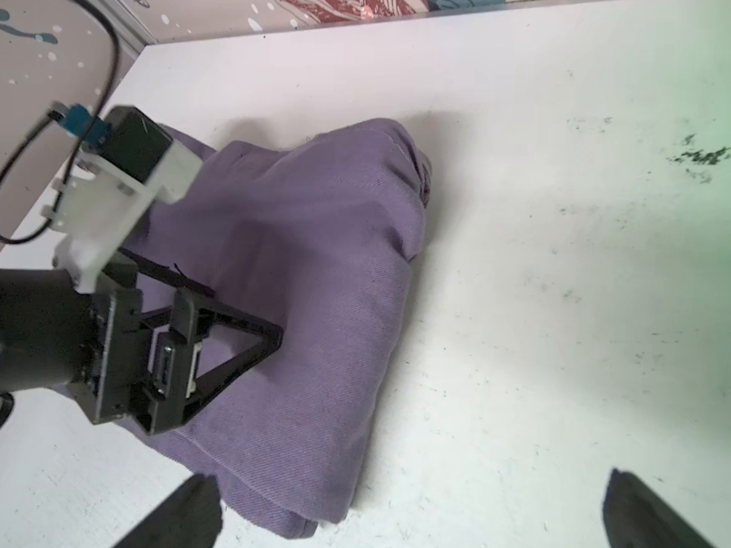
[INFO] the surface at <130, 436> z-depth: 37cm.
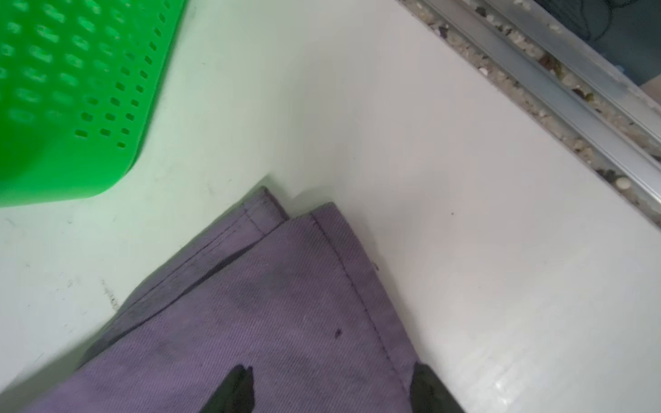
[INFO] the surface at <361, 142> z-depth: 15cm.
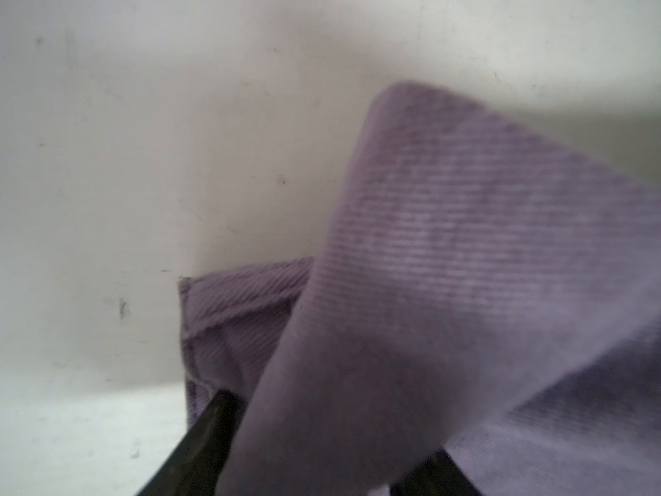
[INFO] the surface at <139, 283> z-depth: 9cm.
